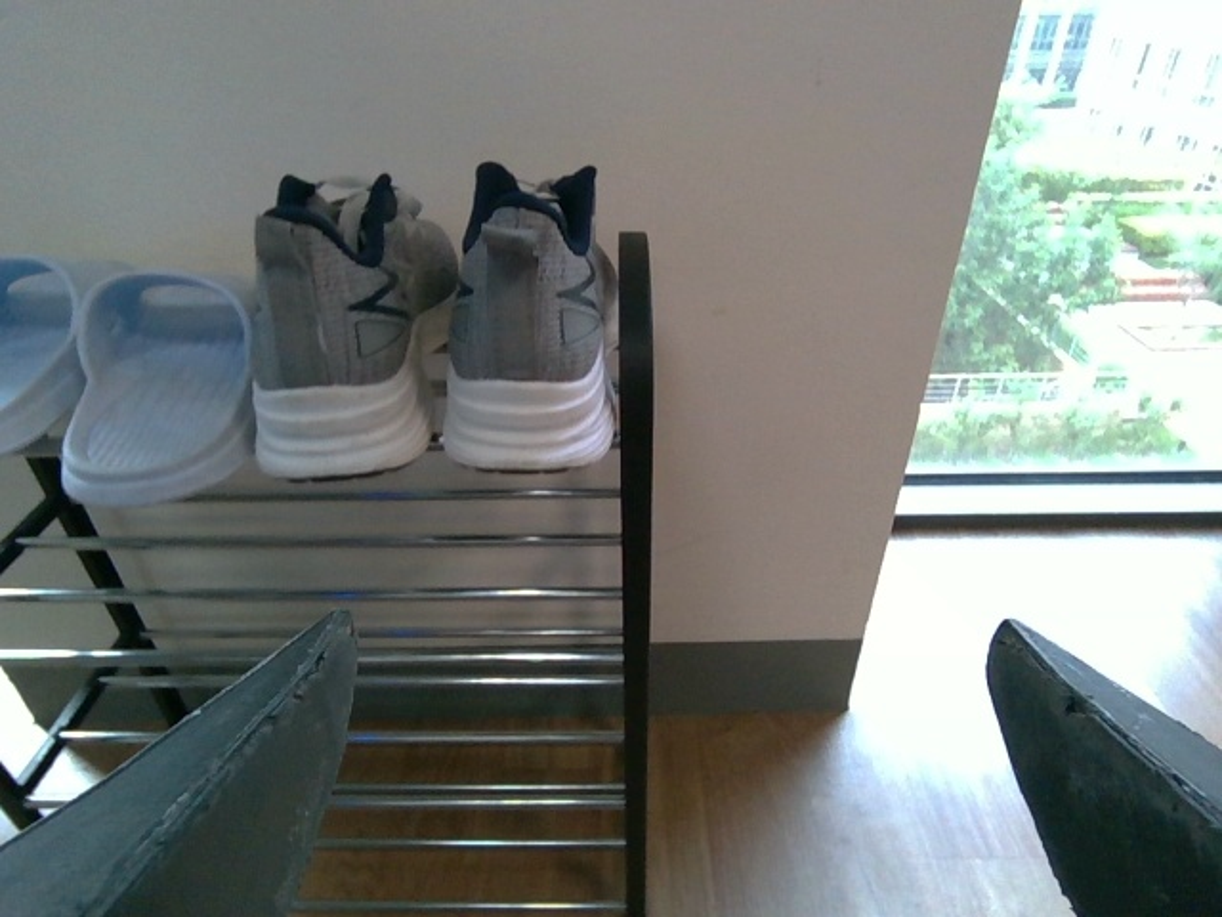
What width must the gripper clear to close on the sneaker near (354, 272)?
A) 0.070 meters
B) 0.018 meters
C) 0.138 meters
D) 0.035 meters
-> A)
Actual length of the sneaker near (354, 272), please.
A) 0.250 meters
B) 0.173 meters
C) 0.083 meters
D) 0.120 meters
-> D)
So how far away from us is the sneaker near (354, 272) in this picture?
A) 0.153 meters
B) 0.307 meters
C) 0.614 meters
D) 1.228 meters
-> B)
